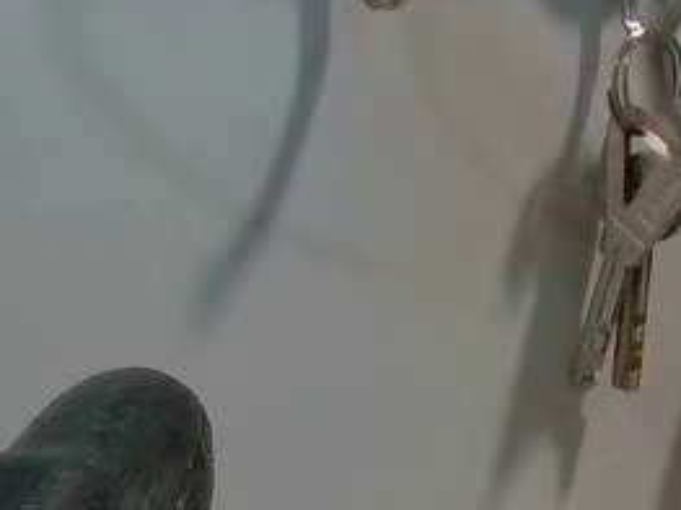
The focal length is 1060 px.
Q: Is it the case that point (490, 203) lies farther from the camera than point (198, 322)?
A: yes
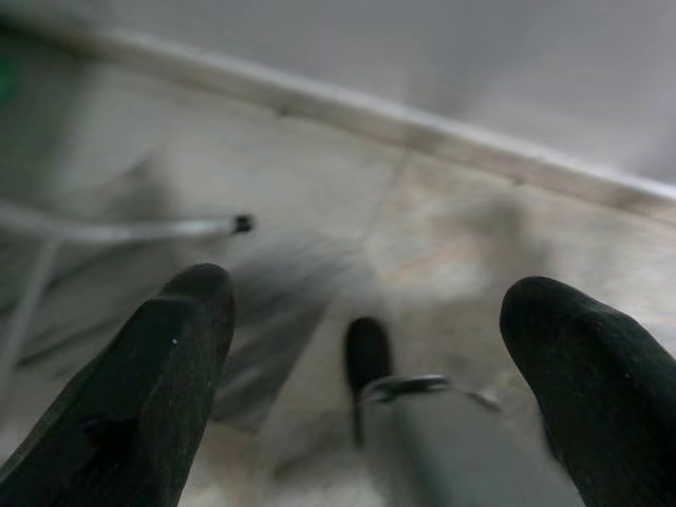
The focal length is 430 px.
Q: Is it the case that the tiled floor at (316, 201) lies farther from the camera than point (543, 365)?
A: yes
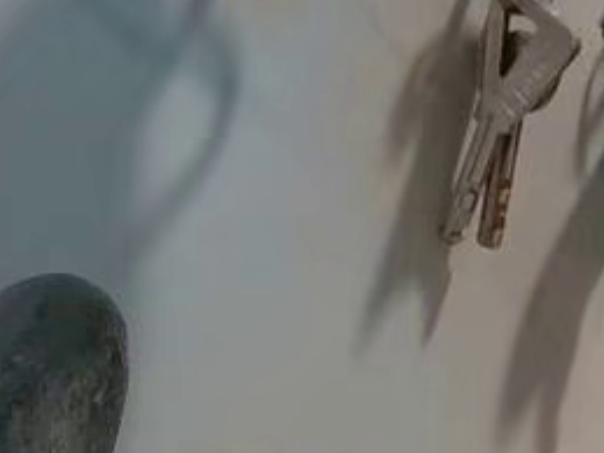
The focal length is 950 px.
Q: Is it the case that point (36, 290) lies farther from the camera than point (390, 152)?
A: no
